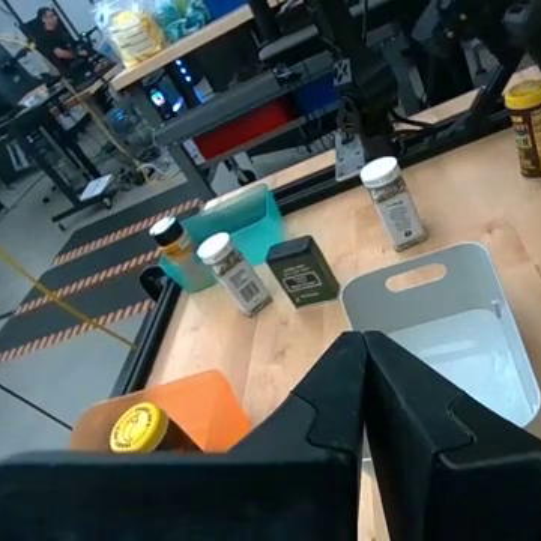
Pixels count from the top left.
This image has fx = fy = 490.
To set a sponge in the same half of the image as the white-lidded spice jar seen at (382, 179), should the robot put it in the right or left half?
Right

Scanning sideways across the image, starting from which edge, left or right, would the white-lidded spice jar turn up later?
Left

